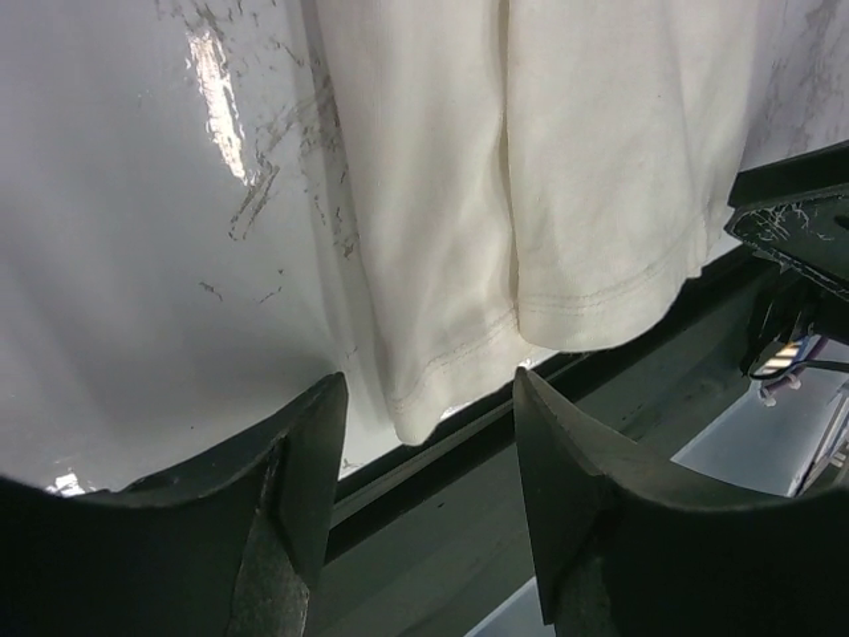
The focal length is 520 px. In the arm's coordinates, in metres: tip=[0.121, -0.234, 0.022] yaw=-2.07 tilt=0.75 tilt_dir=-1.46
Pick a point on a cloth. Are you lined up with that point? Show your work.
Cloth: at (544, 149)
Going straight down, the gripper lands at: (411, 374)
Gap right in the image ≈ 0.038 m
Gap up in the image ≈ 0.062 m
Image right, in the arm's axes = (cos(yaw), sin(yaw)) = (cos(-2.07), sin(-2.07)) = (-0.479, -0.878)
Image up, in the arm's axes = (-sin(yaw), cos(yaw)) = (0.878, -0.479)
Move = gap right · image right + gap up · image up = 0.038 · (-0.479, -0.878) + 0.062 · (0.878, -0.479) = (0.036, -0.063) m
New position = tip + move = (0.121, -0.234) + (0.036, -0.063) = (0.157, -0.297) m
Distance to move = √(0.036² + (-0.063)²) = 0.073 m
Lined up (within 0.02 m)? 0.073 ≥ 0.02, so no
